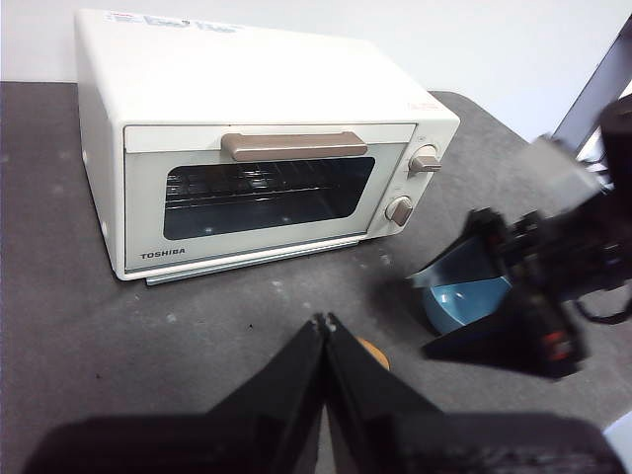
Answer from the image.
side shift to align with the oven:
46 mm to the left.
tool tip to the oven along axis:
268 mm.
